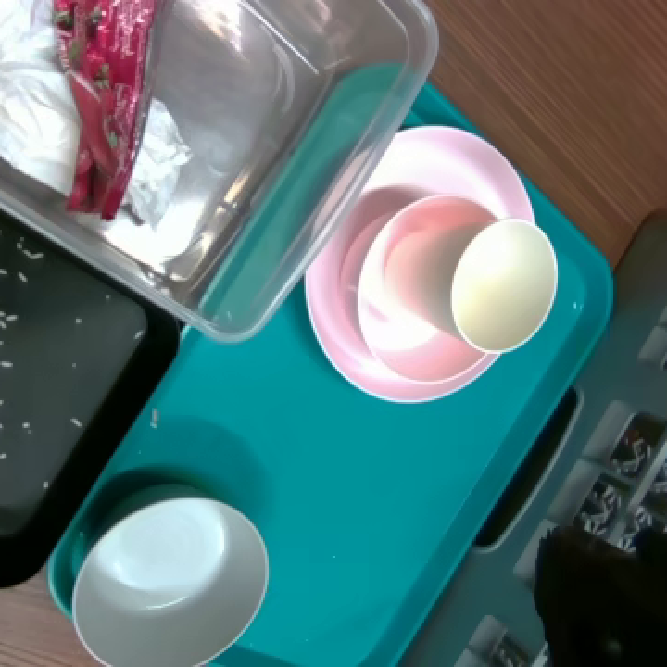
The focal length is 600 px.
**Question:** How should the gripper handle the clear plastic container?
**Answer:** Grip the rim gently and keep it level.

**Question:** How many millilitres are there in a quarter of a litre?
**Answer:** 250 millilitres

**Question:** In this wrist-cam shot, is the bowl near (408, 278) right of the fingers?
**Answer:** yes

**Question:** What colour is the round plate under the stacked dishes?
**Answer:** The plate is pink.

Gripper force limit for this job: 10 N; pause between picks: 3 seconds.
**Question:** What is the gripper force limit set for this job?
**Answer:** The gripper force limit is 10 N.

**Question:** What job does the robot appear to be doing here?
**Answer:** It seems to be sorting or clearing away dishes and rubbish.

